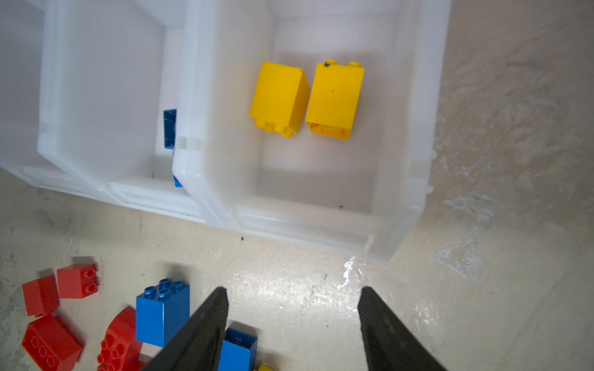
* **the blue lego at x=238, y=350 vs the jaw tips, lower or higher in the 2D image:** lower
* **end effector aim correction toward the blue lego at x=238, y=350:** left: 4.7 centimeters and down: 11.9 centimeters
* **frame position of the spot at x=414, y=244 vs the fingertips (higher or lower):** higher
